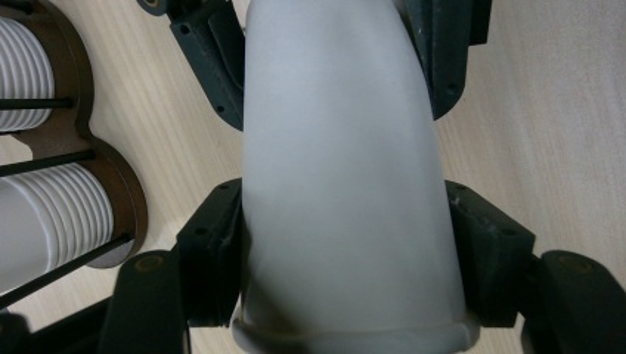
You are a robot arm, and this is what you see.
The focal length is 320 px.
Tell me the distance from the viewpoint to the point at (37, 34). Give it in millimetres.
213
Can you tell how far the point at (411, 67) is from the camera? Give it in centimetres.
7.1
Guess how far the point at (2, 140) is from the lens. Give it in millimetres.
265
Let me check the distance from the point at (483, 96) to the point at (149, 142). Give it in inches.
8.2
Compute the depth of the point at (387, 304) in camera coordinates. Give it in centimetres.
6.0
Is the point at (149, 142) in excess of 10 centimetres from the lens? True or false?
True
